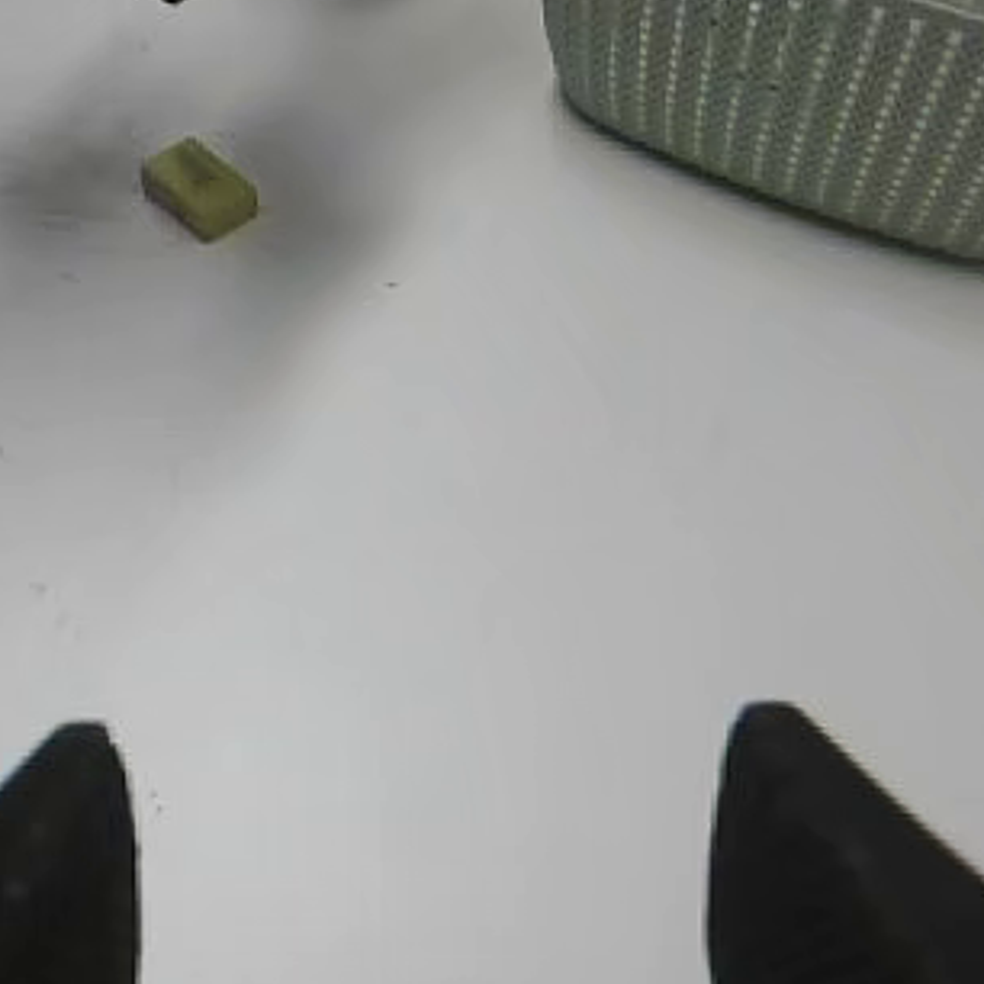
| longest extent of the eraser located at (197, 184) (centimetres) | 3.6 |
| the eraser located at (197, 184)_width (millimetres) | 25 |
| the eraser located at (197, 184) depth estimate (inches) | 19.0 |
